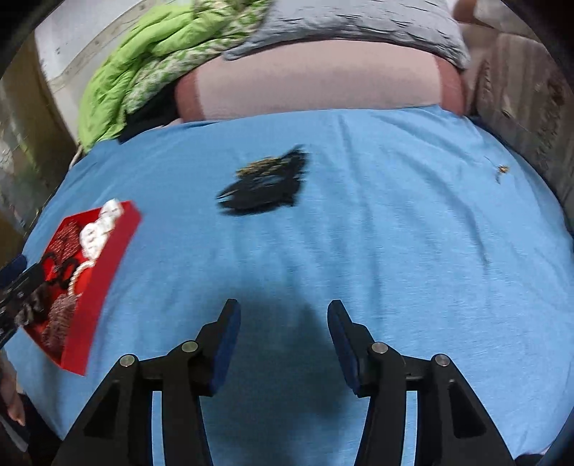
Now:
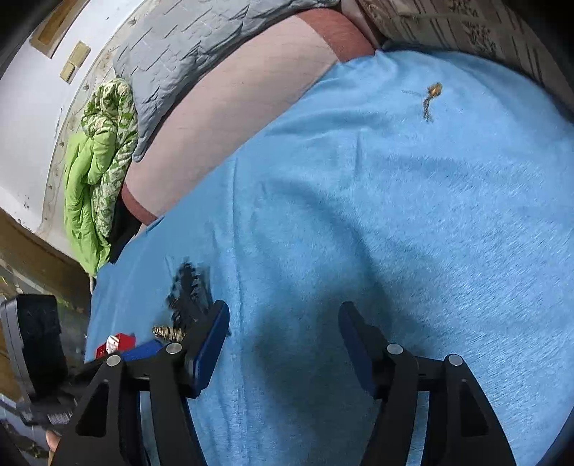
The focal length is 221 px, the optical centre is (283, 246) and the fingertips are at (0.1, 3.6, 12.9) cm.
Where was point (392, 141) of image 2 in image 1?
[480, 179]
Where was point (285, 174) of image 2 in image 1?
[408, 152]
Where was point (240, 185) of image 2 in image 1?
[356, 136]
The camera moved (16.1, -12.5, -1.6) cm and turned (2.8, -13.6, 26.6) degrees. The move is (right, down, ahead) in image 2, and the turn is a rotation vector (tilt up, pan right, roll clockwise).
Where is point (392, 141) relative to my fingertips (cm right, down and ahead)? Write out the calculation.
Same point in image 1: (480, 179)
Lens distortion: too large to triangulate
Depth by eye ≈ 17.6 cm
Right of the camera ≈ 10.5 cm
Down from the camera ≈ -10.1 cm
From the fingertips = (right, down, depth) - fingertips = (10.5, -10.1, 17.6) - (0.1, 3.6, 12.9) = (10.4, -13.7, 4.7) cm
Between the fingers? no
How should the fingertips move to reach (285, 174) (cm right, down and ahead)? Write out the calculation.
Same point in image 1: (408, 152)
Lens distortion: too large to triangulate
Depth by eye ≈ 25.6 cm
Right of the camera ≈ 0.3 cm
Down from the camera ≈ -8.8 cm
From the fingertips = (right, down, depth) - fingertips = (0.3, -8.8, 25.6) - (0.1, 3.6, 12.9) = (0.2, -12.4, 12.7) cm
Between the fingers? no
